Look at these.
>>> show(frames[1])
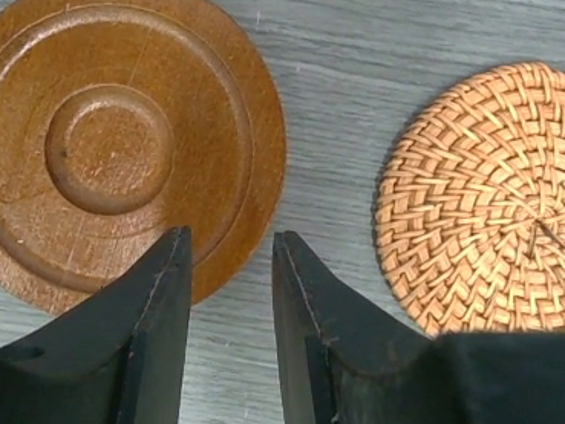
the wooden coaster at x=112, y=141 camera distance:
18.6 cm
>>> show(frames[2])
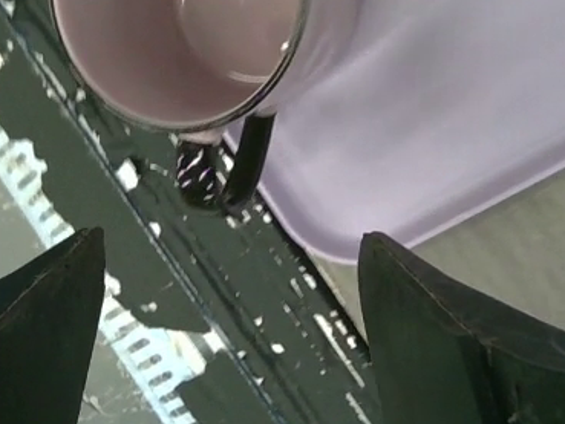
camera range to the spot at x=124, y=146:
30.0 cm
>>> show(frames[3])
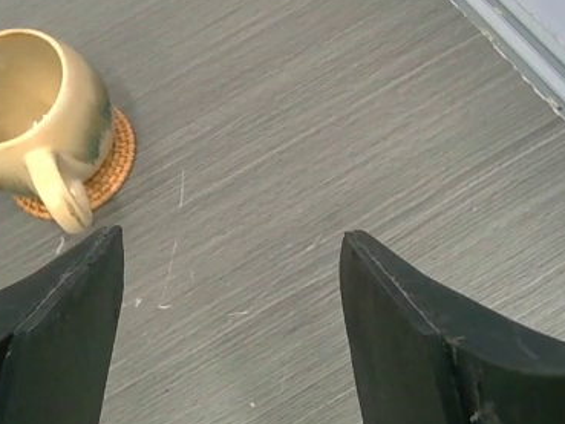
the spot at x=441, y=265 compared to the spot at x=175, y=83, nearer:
the spot at x=441, y=265
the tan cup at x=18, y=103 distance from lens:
38.9 cm
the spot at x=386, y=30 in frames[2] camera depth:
24.1 cm
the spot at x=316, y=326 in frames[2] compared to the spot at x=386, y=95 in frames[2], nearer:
the spot at x=386, y=95 in frames[2]
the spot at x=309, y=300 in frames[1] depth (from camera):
9.7 cm
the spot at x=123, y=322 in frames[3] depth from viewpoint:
38.0 cm
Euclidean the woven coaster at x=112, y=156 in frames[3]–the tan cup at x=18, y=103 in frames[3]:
7.2 cm
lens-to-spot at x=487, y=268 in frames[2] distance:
25.9 cm
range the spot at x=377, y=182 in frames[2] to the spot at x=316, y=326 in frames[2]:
7.9 cm
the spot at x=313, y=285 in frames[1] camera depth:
10.4 cm
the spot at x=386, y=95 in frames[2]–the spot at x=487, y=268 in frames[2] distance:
8.3 cm
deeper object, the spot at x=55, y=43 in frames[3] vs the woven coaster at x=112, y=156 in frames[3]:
the woven coaster at x=112, y=156 in frames[3]
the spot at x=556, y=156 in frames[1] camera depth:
19.1 cm
